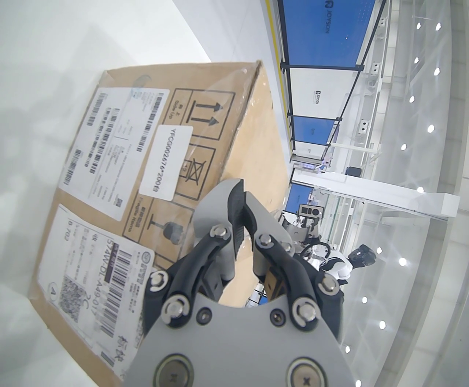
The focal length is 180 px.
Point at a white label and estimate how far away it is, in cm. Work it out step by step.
Location: (100, 172)
Edges: (88, 204), (133, 88)
Size in pixels = sqrt((133 - 88)^2 + (204 - 88)^2) = 124 px
True size ≈ 9.9 cm
Depth = focal length * true size / size in pixels = 180 * 9.9 / 124 = 14.4 cm
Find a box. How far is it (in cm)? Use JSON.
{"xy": [160, 133], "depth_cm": 12.2}
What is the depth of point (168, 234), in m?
0.106
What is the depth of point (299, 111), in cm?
350.7
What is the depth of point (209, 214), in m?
0.095
